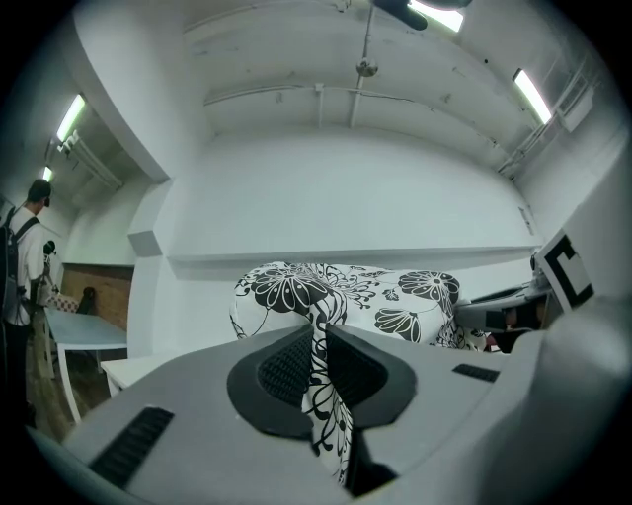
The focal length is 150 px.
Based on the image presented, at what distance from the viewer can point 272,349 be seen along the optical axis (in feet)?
0.222

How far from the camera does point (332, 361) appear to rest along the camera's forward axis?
0.291 ft

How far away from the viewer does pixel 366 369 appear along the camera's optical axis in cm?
6.1

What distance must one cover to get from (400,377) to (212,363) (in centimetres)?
8.1

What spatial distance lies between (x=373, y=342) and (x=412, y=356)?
23 millimetres

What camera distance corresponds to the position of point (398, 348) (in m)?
0.065

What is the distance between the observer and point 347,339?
80 millimetres

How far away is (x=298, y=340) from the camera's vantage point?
0.083 metres

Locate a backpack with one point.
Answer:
(11, 261)

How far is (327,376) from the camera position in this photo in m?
0.091

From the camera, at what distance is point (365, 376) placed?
0.061 meters

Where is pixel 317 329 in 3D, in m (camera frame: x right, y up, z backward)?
(0.000, -0.056, -0.100)

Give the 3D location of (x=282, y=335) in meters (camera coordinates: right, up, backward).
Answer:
(-0.021, -0.052, -0.085)
